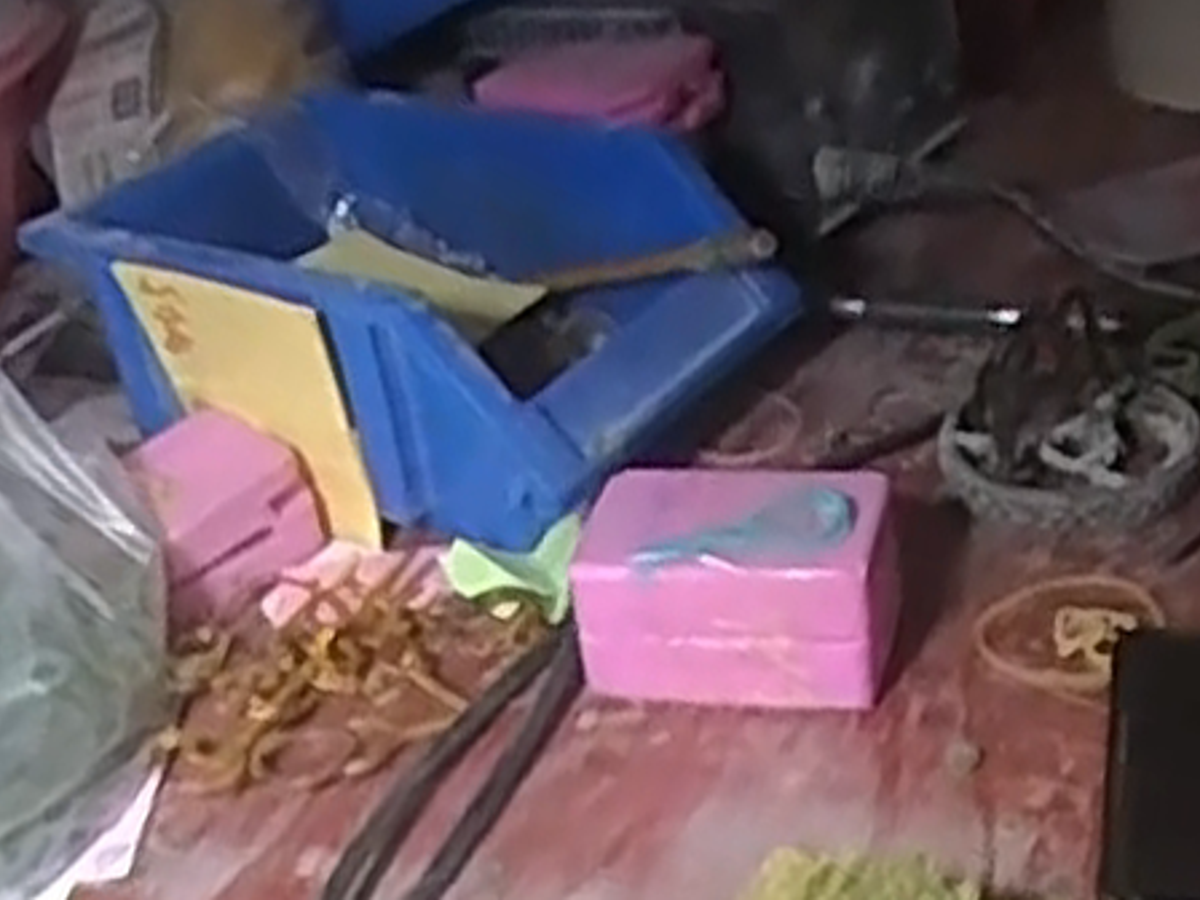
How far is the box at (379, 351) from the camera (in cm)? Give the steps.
Edges: (66, 272), (789, 276)
Actual span ≈ 20.9 cm
Span in the image = √((789 - 66)² + (276 - 272)²) = 723 px
Focal length ≈ 1880 px
Depth = focal length × actual span / span in the image = 1880 × 20.9 / 723 = 54.3 cm
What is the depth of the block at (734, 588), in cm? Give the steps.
Edges: (571, 588), (900, 588)
Actual span ≈ 7.7 cm
Span in the image = 900 - 571 = 329 px
Depth = focal length × actual span / span in the image = 1880 × 7.7 / 329 = 44.0 cm
